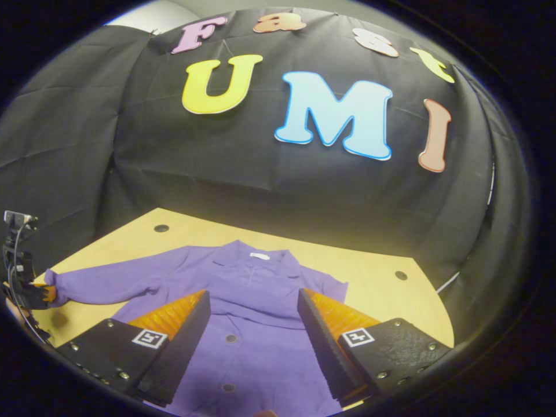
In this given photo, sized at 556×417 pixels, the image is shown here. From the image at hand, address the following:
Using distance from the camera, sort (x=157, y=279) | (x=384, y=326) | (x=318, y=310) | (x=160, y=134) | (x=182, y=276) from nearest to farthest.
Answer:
(x=384, y=326)
(x=318, y=310)
(x=157, y=279)
(x=182, y=276)
(x=160, y=134)

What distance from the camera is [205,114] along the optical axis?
531 millimetres

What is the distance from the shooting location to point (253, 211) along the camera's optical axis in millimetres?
619

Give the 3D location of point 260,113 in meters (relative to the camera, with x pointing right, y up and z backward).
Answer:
(-0.044, 0.335, -0.511)

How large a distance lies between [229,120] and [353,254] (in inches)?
25.48

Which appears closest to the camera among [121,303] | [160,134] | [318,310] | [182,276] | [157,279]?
[318,310]

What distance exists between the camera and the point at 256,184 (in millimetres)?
583

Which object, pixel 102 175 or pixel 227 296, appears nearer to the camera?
pixel 227 296

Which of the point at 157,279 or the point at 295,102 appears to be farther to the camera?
the point at 295,102

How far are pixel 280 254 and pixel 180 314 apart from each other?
0.44 meters

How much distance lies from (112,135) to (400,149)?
4.097ft

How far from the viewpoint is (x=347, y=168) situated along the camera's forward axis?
0.52 meters

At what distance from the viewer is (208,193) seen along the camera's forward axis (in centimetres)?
62.1

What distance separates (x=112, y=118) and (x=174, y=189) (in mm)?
649

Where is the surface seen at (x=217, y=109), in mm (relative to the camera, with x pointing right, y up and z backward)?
(-186, 372, -510)

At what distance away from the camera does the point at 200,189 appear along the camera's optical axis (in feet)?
2.03

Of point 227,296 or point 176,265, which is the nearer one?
point 227,296

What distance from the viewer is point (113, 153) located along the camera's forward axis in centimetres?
63.2

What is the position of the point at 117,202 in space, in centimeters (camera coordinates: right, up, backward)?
(-80.5, 4.3, -68.4)

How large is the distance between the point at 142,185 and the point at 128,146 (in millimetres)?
234

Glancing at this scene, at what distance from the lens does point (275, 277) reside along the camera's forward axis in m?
0.42

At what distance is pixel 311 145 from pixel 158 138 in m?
0.58

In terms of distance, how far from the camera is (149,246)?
430 mm
